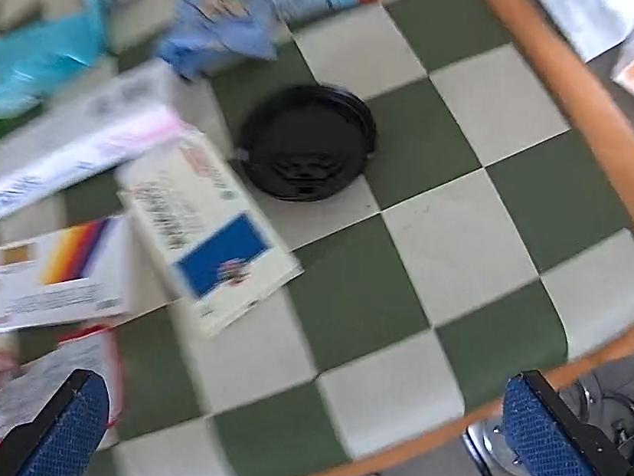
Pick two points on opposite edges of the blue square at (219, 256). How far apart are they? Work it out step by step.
True size ≈ 5.7 cm
Edge pixels: (186, 280), (257, 230)
Size in pixels = √((257 - 186)² + (280 - 230)²) = 87 px
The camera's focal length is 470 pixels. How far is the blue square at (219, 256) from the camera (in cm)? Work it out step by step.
Distance from the camera = focal length · true size / size in pixels = 470 · 5.7 / 87 = 30.8 cm
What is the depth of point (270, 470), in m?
0.275
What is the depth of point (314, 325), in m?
0.289
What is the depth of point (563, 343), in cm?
25.9
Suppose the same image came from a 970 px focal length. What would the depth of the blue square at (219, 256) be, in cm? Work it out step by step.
Distance from the camera = focal length · true size / size in pixels = 970 · 5.7 / 87 = 63.6 cm
